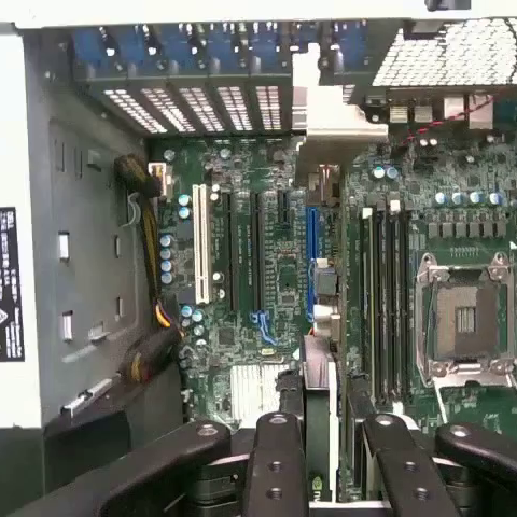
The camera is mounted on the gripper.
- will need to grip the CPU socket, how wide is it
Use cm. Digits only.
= 7.6
